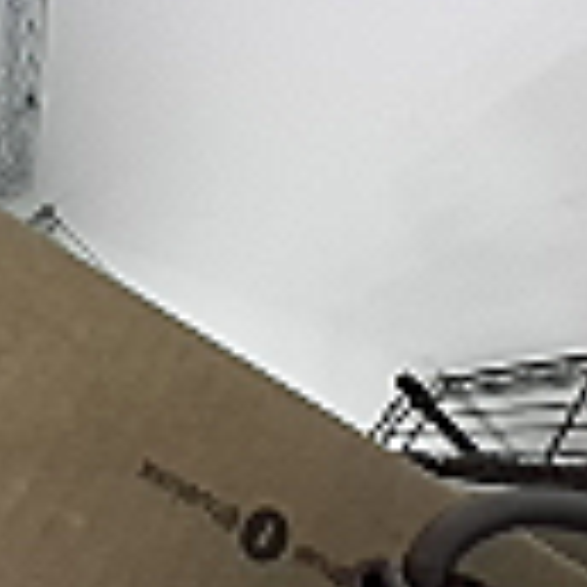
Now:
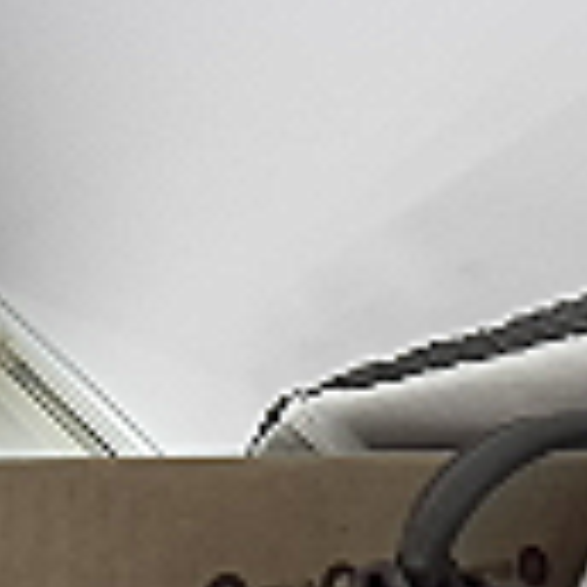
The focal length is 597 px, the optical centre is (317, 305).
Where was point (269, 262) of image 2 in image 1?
[370, 203]
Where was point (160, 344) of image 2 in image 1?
[242, 290]
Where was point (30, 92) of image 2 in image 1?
[148, 41]
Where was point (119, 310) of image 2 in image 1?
[204, 257]
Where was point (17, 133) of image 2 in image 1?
[126, 82]
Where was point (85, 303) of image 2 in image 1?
[170, 251]
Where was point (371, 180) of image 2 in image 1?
[488, 119]
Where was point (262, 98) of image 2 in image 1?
[388, 42]
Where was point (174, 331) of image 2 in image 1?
[258, 276]
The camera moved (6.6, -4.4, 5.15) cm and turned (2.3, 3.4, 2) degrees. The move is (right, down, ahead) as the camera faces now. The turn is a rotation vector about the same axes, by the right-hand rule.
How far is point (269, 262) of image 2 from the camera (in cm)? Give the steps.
In image 1: (370, 203)
Lens distortion: small
With the camera's turn undone = (370, 203) rotated by (-2.3, -3.4, -2) degrees = (331, 227)
Shift in x = 331 - 269 = 62 px
Pixels from centre = 331 - 317 = 14 px
Depth = (focal length * move right - pixels from centre * move ahead) / shift = (597 * 6.6 - 14 * 5.15) / 62 = (3940.2 - 72.1) / 62 = 3868.1 / 62 = 62.4 cm
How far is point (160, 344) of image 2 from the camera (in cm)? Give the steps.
In image 1: (242, 290)
Lens distortion: small
With the camera's turn undone = (242, 290) rotated by (-2.3, -3.4, -2) degrees = (206, 317)
Shift in x = 206 - 160 = 46 px
Pixels from centre = 206 - 317 = -111 px
Depth = (focal length * move right - pixels from centre * move ahead) / shift = (597 * 6.6 - (-111) * 5.15) / 46 = (3940.2 - (-571.65)) / 46 = 4511.85 / 46 = 98.1 cm
